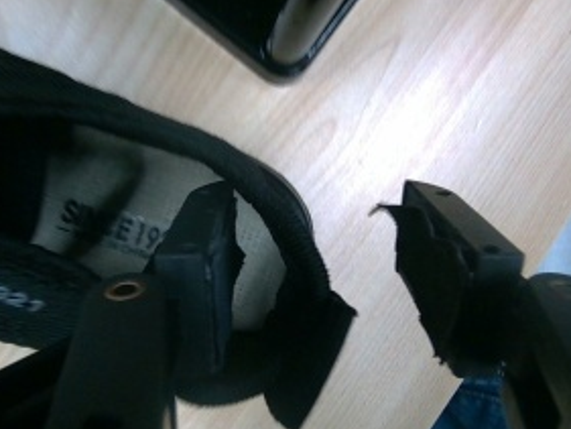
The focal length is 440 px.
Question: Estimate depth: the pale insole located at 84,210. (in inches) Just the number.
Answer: 6.9

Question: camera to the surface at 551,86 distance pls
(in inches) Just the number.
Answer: 8.5

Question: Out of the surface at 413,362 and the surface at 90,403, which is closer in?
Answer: surface at 90,403

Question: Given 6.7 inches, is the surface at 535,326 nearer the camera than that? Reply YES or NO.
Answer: YES

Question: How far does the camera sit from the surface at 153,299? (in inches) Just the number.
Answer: 2.8

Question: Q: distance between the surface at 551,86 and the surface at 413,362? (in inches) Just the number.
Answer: 6.0

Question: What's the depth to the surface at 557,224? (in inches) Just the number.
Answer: 8.6

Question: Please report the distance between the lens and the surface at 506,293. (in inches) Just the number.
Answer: 3.1

